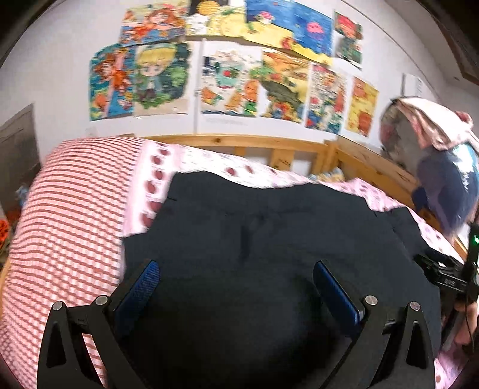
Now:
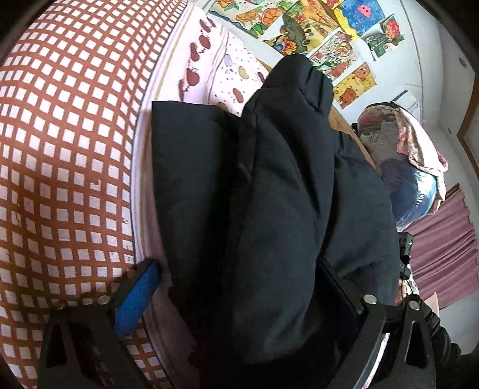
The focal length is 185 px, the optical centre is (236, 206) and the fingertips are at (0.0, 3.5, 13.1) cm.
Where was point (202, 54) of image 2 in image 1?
[158, 184]
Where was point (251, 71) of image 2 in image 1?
[218, 171]
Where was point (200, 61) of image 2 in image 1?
[157, 191]
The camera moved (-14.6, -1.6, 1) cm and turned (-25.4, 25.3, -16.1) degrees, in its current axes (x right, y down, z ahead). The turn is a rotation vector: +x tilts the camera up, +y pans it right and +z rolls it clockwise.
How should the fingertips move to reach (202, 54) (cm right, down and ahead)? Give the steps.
Match in image 1: (158, 184)
Lens distortion: large, but it mostly cancels out here
Without the rotation = (158, 184) rotated by (25.4, -25.3, 16.1) degrees = (19, -1)
Shift in x = 19 - 202 = -183 px
Pixels from centre = 19 - 236 = -217 px
Depth = (focal length × move right - pixels from centre × move ahead) / shift = (185 × (-14.6) - (-217) × 1) / (-183) = (-2701 - (-217)) / (-183) = -2484 / (-183) = 13.6 cm
Right of the camera ≈ -3.5 cm
Down from the camera ≈ -15.4 cm
Offset = (right, down, depth) - fingertips = (-3.5, -15.4, 13.6) - (0.0, 3.5, 13.1) = (-3.5, -18.9, 0.5) cm
Between the fingers? no
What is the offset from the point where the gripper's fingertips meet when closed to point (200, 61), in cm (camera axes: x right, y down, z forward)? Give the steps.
Match in image 1: (157, 191)
Lens distortion: large, but it mostly cancels out here
Without the rotation = (157, 191) rotated by (25.4, -25.3, 16.1) degrees = (17, 13)
Shift in x = 17 - 200 = -183 px
Pixels from centre = 17 - 236 = -219 px
Depth = (focal length × move right - pixels from centre × move ahead) / shift = (185 × (-14.6) - (-219) × 1) / (-183) = (-2701 - (-219)) / (-183) = -2482 / (-183) = 13.6 cm
Right of the camera ≈ -3.6 cm
Down from the camera ≈ -14.2 cm
Offset = (right, down, depth) - fingertips = (-3.6, -14.2, 13.6) - (0.0, 3.5, 13.1) = (-3.6, -17.7, 0.5) cm
Between the fingers? no
